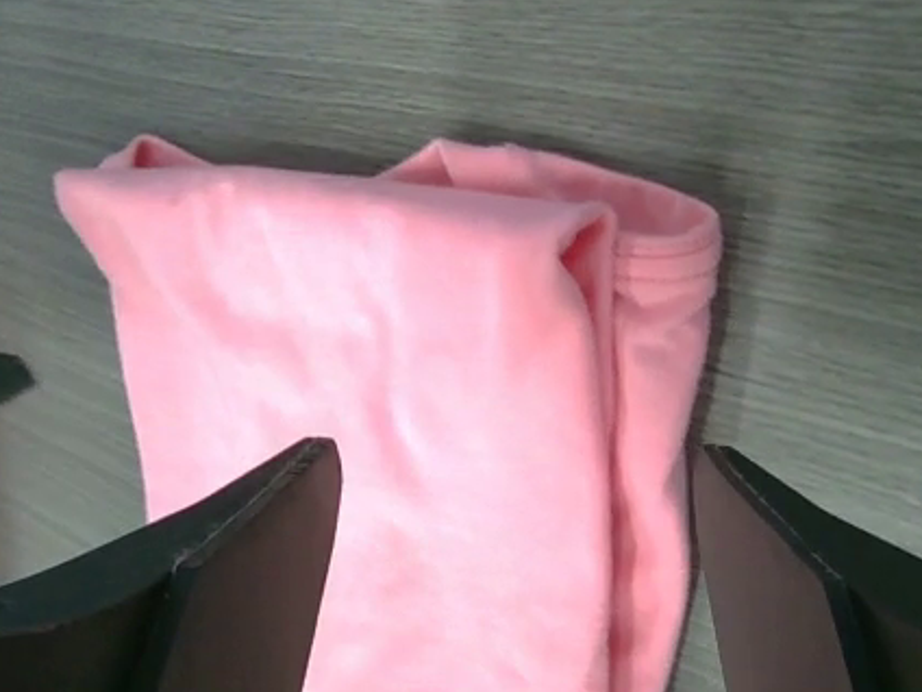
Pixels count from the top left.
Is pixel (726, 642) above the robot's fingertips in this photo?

No.

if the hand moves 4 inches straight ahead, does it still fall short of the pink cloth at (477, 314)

No.

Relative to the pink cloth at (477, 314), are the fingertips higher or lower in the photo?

Lower.

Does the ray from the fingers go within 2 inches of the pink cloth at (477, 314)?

Yes.

